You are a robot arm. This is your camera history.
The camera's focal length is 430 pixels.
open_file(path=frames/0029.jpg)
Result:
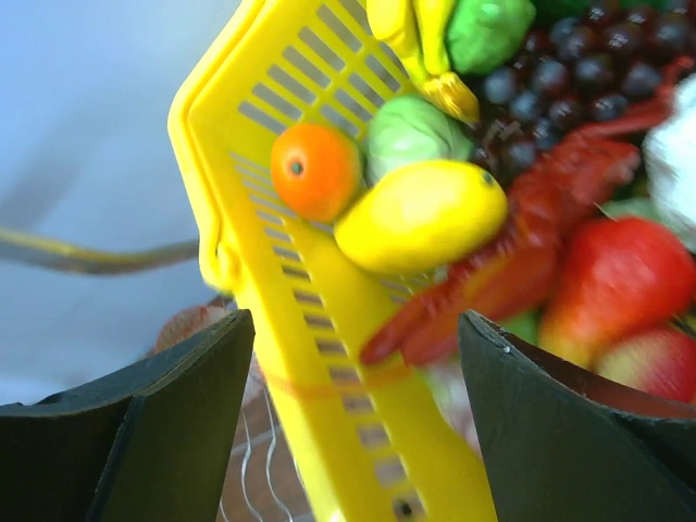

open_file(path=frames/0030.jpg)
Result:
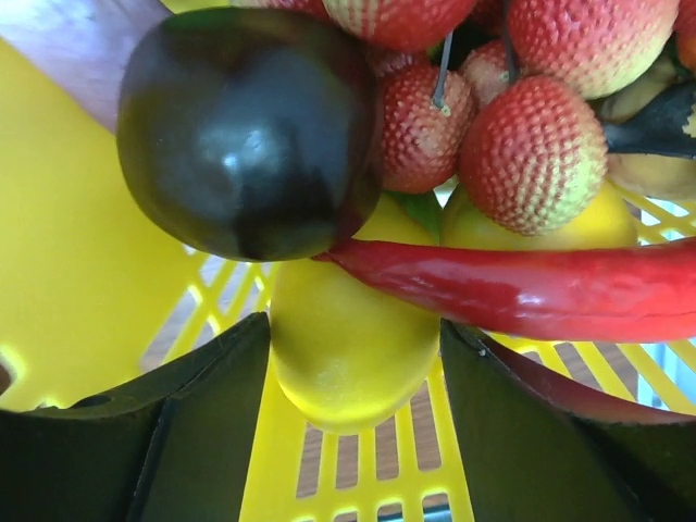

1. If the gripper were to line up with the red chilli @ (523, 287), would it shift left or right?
right
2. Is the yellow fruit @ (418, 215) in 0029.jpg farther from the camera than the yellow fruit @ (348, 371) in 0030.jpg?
yes
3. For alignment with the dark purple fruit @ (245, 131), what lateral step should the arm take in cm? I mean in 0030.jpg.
1.9 to the left
